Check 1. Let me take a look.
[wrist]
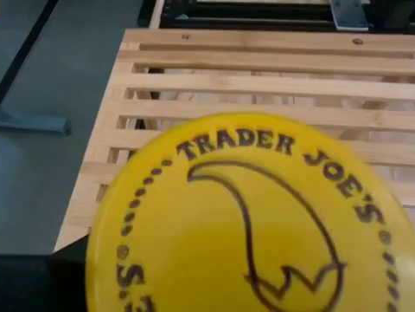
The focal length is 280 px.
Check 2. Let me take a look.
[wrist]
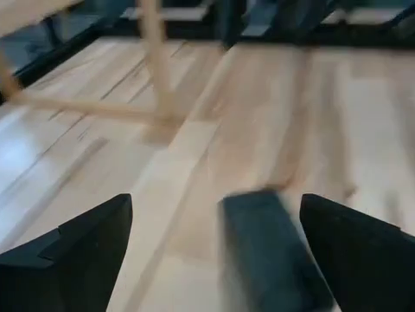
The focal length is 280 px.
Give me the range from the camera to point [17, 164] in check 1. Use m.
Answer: About 1.41 metres.
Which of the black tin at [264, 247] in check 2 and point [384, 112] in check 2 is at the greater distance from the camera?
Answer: point [384, 112] in check 2
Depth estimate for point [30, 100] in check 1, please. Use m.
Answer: Its depth is about 1.67 metres.
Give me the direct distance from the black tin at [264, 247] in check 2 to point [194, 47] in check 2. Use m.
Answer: ~0.45 metres
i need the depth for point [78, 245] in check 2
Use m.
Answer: Depth: 0.06 metres.
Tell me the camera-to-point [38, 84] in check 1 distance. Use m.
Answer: Roughly 1.74 metres.
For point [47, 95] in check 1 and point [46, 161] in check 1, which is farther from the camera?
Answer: Probably point [47, 95] in check 1.
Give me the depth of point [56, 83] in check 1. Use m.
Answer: Maybe 1.74 metres.
